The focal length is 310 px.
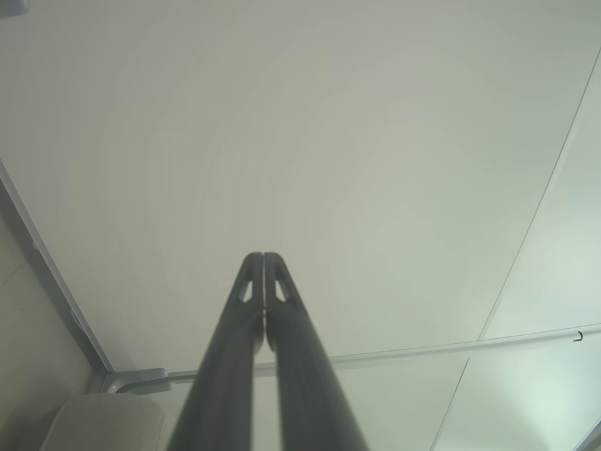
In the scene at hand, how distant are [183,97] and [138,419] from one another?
2.146 feet

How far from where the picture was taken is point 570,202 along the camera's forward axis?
2.569 ft

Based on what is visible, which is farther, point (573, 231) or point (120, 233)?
point (573, 231)

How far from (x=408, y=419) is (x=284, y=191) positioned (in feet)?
3.55

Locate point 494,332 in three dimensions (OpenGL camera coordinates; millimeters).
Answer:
(615, -341, -998)

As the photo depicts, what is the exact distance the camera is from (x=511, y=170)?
72.8cm

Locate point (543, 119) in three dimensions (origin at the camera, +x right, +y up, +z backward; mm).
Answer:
(509, 222, -677)

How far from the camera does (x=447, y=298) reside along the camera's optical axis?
901 mm

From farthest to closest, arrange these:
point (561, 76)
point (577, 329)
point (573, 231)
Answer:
point (577, 329) → point (573, 231) → point (561, 76)

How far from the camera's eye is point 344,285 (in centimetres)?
81.8

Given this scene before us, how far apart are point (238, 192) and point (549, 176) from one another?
71.6 cm

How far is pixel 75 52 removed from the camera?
46.1 cm

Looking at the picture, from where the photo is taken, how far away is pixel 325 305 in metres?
0.84

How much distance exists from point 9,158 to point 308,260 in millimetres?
658

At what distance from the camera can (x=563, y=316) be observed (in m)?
1.02

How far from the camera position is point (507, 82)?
62.6 cm

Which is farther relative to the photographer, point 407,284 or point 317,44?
point 407,284

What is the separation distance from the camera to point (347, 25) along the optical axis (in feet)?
1.73

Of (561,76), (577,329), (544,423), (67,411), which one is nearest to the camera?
(67,411)

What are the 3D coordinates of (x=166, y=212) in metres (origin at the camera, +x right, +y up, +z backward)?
(-0.283, 0.029, -0.623)

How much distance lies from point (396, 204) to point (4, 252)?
0.91 meters

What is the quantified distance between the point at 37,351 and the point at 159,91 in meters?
0.71
